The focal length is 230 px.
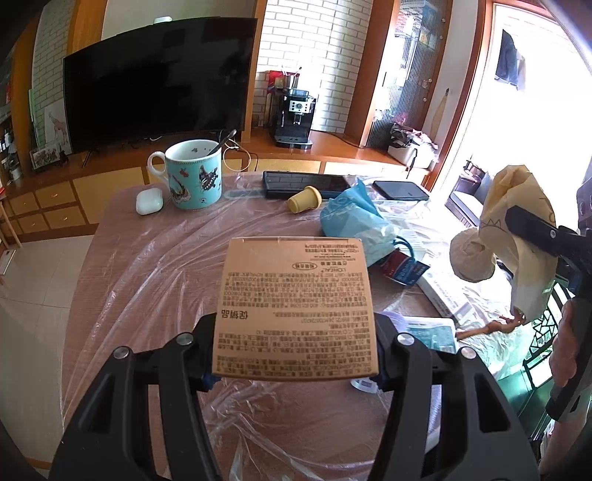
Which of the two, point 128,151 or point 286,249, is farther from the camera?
point 128,151

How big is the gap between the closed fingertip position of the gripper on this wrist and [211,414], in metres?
0.120

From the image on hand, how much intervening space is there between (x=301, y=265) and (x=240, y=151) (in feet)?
3.975

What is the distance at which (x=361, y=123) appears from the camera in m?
1.481

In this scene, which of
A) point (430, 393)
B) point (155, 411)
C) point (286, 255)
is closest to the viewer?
point (430, 393)

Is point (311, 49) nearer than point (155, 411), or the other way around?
point (155, 411)

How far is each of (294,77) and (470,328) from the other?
1.554m

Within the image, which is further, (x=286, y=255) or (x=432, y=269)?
(x=432, y=269)

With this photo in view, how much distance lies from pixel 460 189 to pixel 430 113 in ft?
3.463

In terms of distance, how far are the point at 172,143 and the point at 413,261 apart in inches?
55.74

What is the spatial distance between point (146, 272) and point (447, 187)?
2055mm

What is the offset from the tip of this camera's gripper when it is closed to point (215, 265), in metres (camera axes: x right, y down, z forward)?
(-0.087, -0.009, 0.114)

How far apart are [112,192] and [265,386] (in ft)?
4.611

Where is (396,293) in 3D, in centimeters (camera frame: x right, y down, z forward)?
(12.6, 6.3, 25.5)

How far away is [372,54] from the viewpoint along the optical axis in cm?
115.9

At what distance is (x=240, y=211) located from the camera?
0.319 m

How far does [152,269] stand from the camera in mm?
222

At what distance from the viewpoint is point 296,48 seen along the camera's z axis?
46.01 inches

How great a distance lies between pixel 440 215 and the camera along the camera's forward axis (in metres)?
0.424

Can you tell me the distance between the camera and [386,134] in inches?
60.89

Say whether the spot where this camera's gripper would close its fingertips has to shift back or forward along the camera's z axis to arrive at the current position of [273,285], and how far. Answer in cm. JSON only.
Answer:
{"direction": "back", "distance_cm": 4.8}

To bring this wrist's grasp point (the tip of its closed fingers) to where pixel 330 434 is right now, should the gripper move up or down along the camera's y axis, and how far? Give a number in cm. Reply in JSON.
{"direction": "down", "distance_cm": 12.2}

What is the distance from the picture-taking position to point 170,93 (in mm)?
946

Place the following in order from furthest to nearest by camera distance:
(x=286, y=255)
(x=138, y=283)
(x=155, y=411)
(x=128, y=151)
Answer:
(x=128, y=151), (x=138, y=283), (x=155, y=411), (x=286, y=255)

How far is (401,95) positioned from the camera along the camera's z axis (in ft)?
4.411

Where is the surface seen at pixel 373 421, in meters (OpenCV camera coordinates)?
(0.070, 0.156, 0.143)

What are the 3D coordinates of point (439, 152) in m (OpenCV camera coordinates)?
(1.128, -0.694, 1.404)
